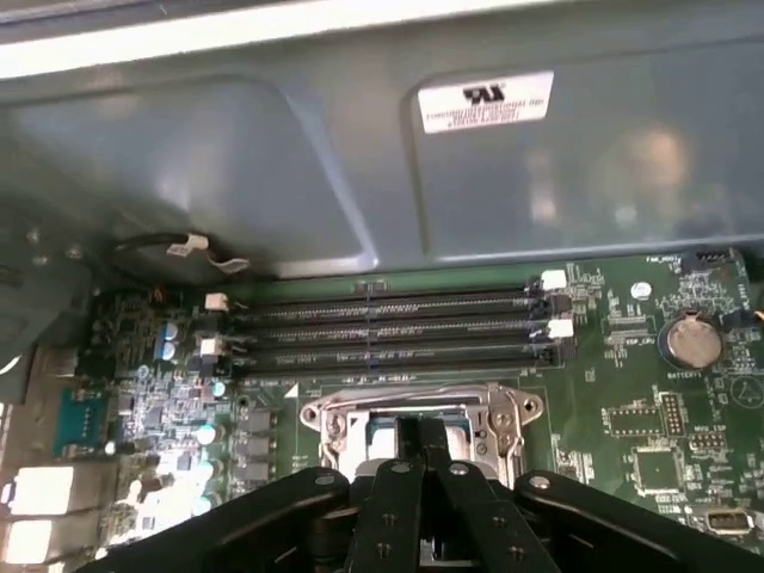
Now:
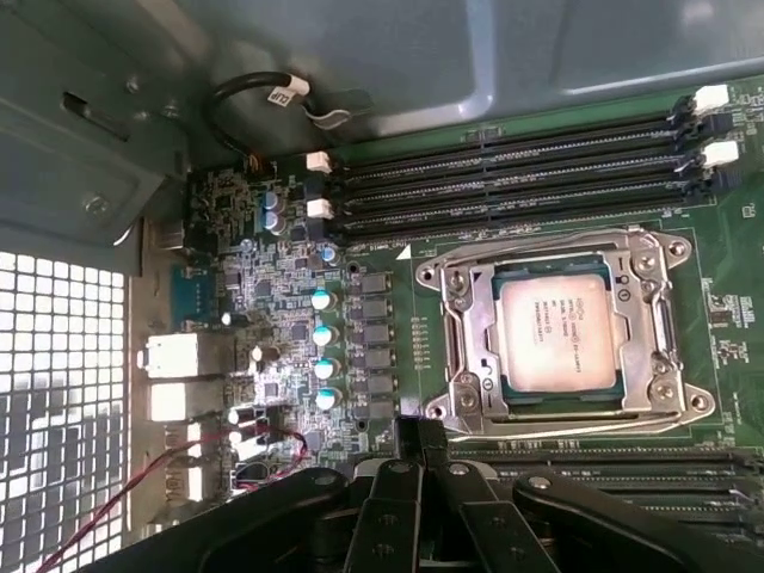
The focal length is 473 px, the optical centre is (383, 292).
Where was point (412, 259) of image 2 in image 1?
[299, 398]
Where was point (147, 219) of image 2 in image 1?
[42, 343]
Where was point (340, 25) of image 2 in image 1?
[229, 206]
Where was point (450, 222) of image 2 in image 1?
[335, 367]
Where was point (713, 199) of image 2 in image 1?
[561, 363]
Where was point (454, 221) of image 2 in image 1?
[338, 366]
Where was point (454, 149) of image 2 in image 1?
[344, 299]
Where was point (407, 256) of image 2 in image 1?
[294, 394]
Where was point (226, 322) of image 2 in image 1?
[109, 452]
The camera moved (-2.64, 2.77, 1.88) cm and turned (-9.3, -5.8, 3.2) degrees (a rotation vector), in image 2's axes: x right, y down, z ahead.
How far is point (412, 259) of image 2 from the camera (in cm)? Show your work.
In image 1: (299, 398)
Lens distortion: small
Without the rotation = (299, 398) rotated by (9.3, 5.8, -3.2) degrees = (353, 322)
Disparity in y = 322 − 259 = 63 px
Pixels from centre = 322 − 292 = 30 px
Depth = (focal length × move down − pixels from centre × move ahead) / disparity = (473 × 2.77 − 30 × 1.88) / 63 = (1310.21 − 56.4) / 63 = 1253.81 / 63 = 19.9 cm
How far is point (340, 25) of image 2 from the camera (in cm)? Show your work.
In image 1: (229, 206)
Lens distortion: small
Without the rotation = (229, 206) rotated by (9.3, 5.8, -3.2) degrees = (269, 135)
Disparity in y = 135 − 25 = 110 px
Pixels from centre = 135 − 292 = -157 px
Depth = (focal length × move down − pixels from centre × move ahead) / disparity = (473 × 2.77 − (-157) × 1.88) / 110 = (1310.21 − (-295.16)) / 110 = 1605.37 / 110 = 14.6 cm
